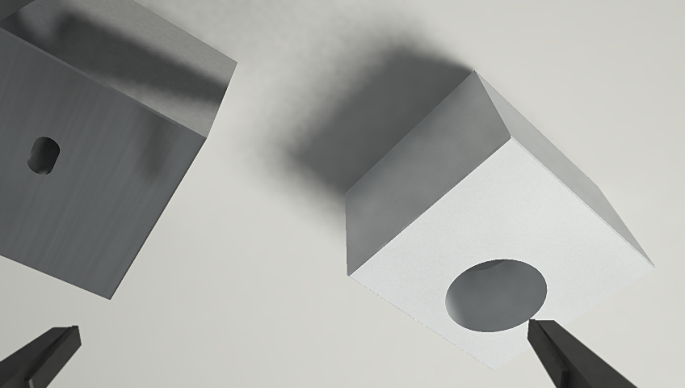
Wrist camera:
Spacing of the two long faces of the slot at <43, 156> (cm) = 0.6
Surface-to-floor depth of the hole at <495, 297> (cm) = 3.0
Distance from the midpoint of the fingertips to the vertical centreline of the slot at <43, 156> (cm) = 7.0
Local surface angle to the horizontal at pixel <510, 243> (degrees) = 0
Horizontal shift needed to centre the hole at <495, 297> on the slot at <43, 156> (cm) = 13.5
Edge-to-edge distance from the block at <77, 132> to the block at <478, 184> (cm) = 5.7
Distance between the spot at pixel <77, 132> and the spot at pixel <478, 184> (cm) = 10.3
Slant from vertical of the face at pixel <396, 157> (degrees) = 0
